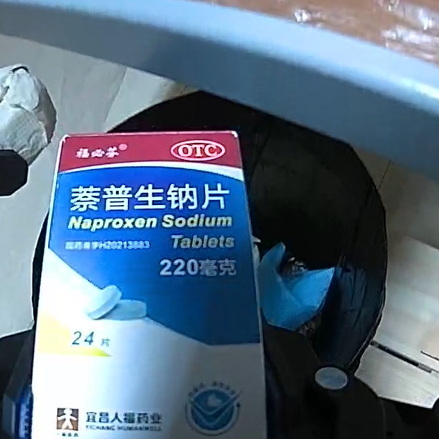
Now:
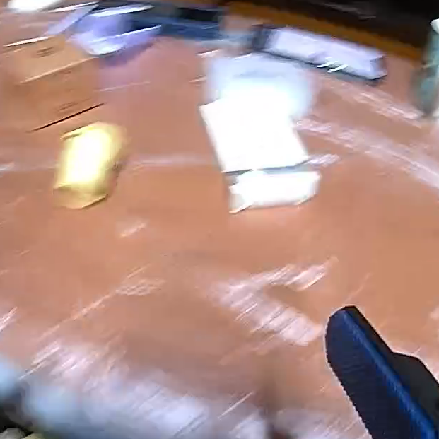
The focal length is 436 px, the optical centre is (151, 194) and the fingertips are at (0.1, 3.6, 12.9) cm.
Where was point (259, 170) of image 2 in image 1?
out of view
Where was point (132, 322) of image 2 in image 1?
out of view
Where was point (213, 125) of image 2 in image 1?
out of view
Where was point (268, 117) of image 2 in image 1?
out of view
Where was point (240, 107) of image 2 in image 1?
out of view
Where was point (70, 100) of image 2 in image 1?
out of view
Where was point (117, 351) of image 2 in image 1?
[391, 2]
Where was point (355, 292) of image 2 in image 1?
out of view
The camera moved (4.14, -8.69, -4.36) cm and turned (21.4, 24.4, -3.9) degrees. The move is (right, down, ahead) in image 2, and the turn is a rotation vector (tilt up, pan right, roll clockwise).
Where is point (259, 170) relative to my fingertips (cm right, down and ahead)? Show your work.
Match in image 1: out of view, so can't triangulate
Depth ≈ 27.7 cm
Right of the camera ≈ 7.0 cm
Down from the camera ≈ -1.6 cm
From the fingertips = (right, down, depth) - fingertips = (7.0, -1.6, 27.7) - (0.1, 3.6, 12.9) = (6.9, -5.2, 14.8) cm
Between the fingers? no
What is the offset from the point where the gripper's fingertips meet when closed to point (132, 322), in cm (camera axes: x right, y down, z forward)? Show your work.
Match in image 1: out of view, so can't triangulate
Depth ≈ 22.1 cm
Right of the camera = (x - centre x) × depth / focal length = (132 - 151) × 22.1 / 436 = -1.0 cm
Down from the camera = (y - centre y) × depth / focal length = (322 - 194) × 22.1 / 436 = 6.5 cm
From the fingertips = (right, down, depth) - fingertips = (-1.0, 6.5, 22.1) - (0.1, 3.6, 12.9) = (-1.1, 2.9, 9.2) cm
Between the fingers? no
